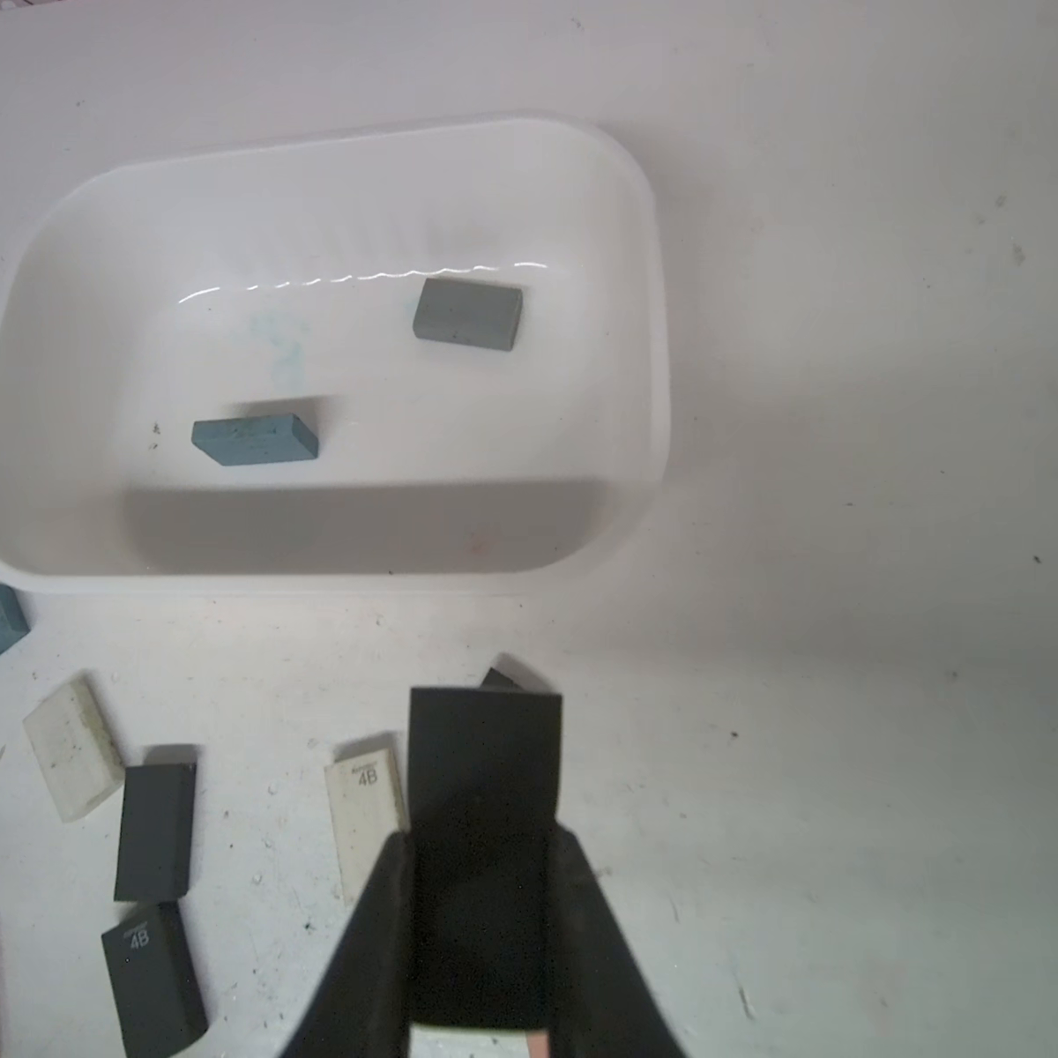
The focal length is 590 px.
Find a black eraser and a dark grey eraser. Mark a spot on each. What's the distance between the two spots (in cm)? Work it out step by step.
Black eraser: pixel (483, 750), depth ~ 9.3 cm
Dark grey eraser: pixel (470, 314), depth ~ 26.1 cm
Difference in the image plane ~ 11.9 cm
Depth difference = 26.1 - 9.3 = 16.8 cm
Straight-line distance = sqrt(difference in the image plane**2 + depth difference**2) = sqrt(11.9**2 + 16.8**2) = 20.6 cm
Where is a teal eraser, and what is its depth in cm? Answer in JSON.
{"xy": [256, 441], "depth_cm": 24.4}
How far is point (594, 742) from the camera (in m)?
0.218
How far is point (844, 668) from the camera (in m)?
0.212
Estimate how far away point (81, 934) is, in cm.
22.8
